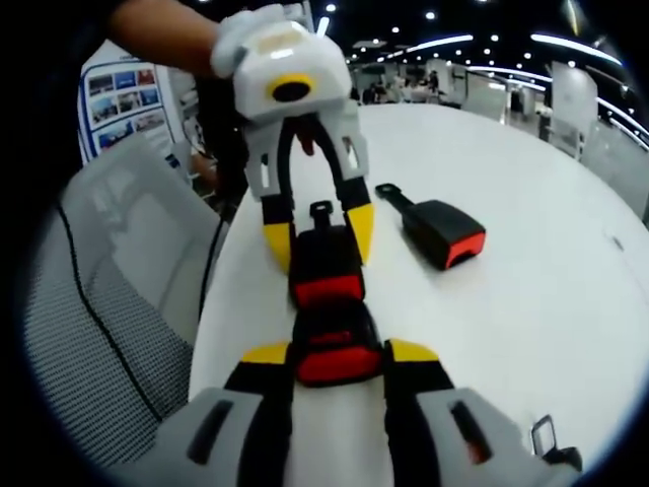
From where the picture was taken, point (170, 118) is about 135.2 cm away.
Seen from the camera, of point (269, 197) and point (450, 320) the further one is point (269, 197).
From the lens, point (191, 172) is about 151.7 cm away.
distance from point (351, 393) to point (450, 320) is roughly 8.2 cm
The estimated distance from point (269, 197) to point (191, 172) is 192.0 cm.
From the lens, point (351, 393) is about 10.4 cm away.
